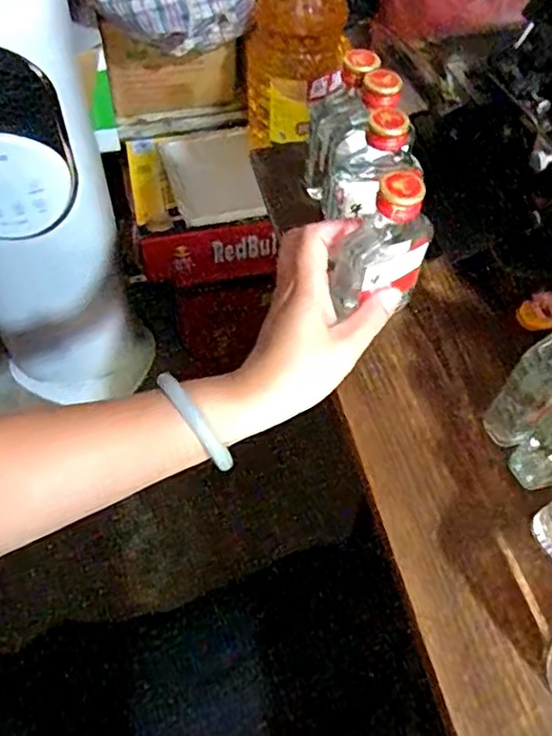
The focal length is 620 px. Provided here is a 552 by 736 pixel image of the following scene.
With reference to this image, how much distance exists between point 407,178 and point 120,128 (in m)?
0.909

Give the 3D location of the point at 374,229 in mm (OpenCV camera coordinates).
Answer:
(65, -91, 392)

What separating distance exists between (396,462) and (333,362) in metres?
0.074

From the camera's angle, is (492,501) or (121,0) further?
(121,0)

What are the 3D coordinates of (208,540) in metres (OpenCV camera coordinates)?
(-0.067, 0.168, 0.648)

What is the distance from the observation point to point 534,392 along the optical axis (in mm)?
376

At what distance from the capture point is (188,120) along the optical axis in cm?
112.2

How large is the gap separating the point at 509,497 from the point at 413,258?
162mm

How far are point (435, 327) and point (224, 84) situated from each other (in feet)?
2.697

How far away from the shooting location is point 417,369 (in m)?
0.440

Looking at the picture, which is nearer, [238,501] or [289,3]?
[238,501]

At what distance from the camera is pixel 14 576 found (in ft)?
1.888

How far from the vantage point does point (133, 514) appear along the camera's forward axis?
0.631 metres

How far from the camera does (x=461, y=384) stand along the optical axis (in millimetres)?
440

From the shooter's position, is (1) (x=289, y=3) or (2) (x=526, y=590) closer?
(2) (x=526, y=590)

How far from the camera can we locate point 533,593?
0.368 meters

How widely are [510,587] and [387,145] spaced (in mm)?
279

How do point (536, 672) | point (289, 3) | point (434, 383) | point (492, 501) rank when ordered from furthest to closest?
point (289, 3)
point (434, 383)
point (492, 501)
point (536, 672)

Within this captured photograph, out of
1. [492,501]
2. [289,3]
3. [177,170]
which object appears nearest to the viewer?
[492,501]

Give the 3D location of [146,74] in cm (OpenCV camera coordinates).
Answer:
(-23.5, -53.6, 105.4)

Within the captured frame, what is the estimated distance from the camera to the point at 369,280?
16.02 inches

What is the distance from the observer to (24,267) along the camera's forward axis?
946 millimetres

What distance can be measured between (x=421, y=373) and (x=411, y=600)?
0.147 meters
